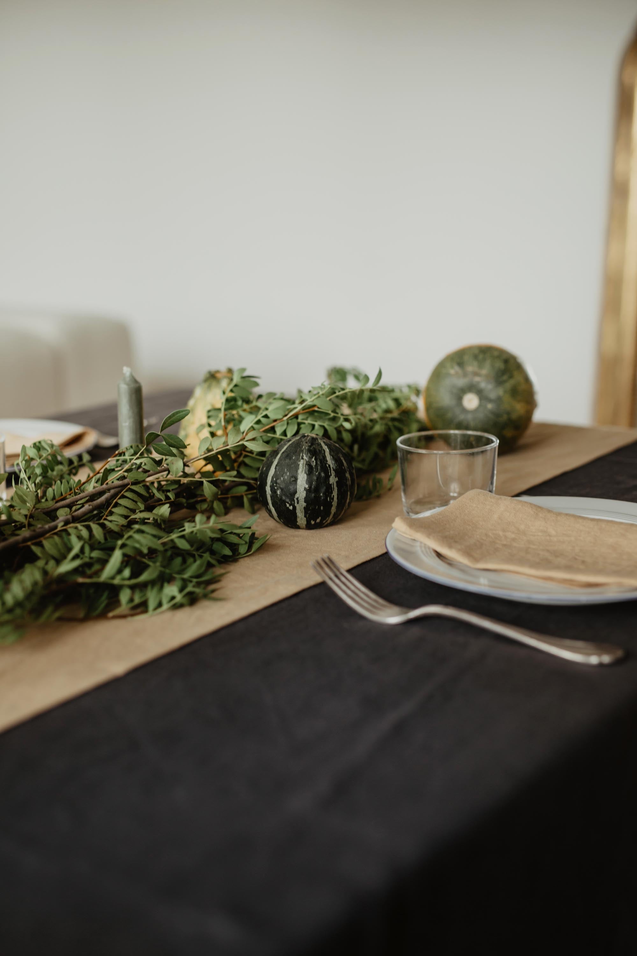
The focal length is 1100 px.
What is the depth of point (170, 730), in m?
0.623
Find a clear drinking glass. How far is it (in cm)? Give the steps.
Location: (444, 467)
Edge pixels: (401, 485), (497, 446)
Size in pixels = sqrt((497 - 401)**2 + (485 - 446)**2) = 104 px
Physical size ~ 8.2 cm
Distance = focal length * physical size / size in pixels = 1100 * 8.2 / 104 = 86.7 cm
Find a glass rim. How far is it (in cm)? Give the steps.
Location: (447, 450)
Edge pixels: (396, 443), (498, 441)
Size in pixels = sqrt((498 - 396)**2 + (443 - 441)**2) = 102 px
Physical size ~ 8.1 cm
Distance = focal length * physical size / size in pixels = 1100 * 8.1 / 102 = 87.4 cm
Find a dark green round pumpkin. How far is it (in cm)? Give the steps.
Location: (481, 394)
Edge pixels: (428, 381), (535, 405)
Size in pixels = sqrt((535 - 428)**2 + (405 - 381)**2) = 110 px
Physical size ~ 11.1 cm
Distance = focal length * physical size / size in pixels = 1100 * 11.1 / 110 = 111.0 cm
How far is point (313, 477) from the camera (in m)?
0.851
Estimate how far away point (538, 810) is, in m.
0.598
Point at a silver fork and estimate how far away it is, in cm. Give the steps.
Location: (403, 615)
Edge pixels: (314, 569), (621, 658)
Size in pixels = sqrt((621 - 314)**2 + (658 - 569)**2) = 320 px
Physical size ~ 20.4 cm
Distance = focal length * physical size / size in pixels = 1100 * 20.4 / 320 = 70.1 cm
